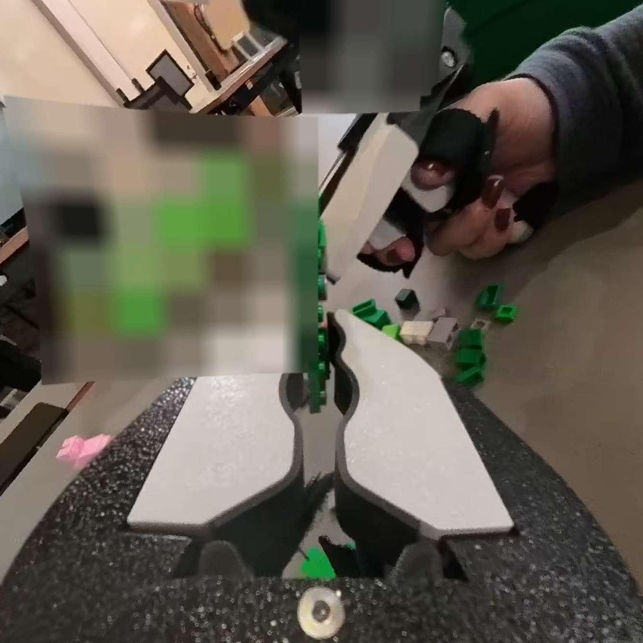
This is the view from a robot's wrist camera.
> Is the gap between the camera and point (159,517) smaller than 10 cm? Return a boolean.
True
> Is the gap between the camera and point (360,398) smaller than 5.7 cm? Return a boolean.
False
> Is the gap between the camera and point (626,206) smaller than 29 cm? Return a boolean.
True
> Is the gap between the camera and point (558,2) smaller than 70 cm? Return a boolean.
True
